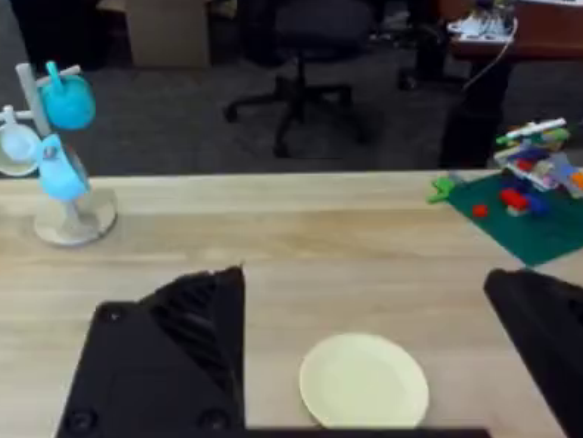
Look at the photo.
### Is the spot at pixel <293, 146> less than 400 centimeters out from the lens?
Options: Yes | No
Yes

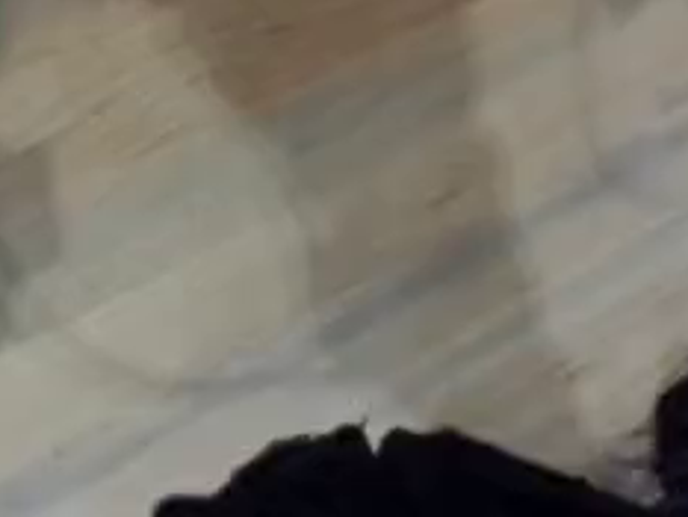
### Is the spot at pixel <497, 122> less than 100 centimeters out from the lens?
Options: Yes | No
Yes

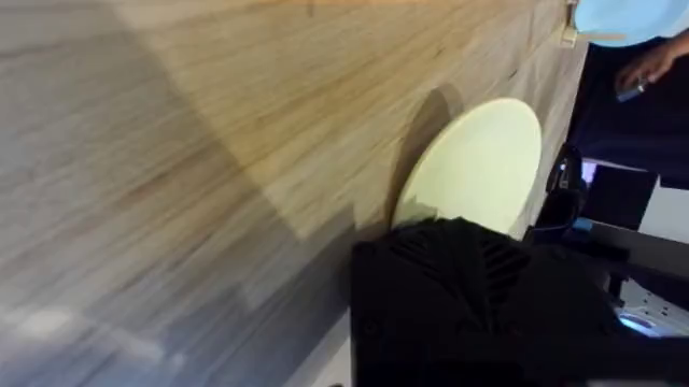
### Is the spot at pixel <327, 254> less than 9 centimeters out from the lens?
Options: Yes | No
No

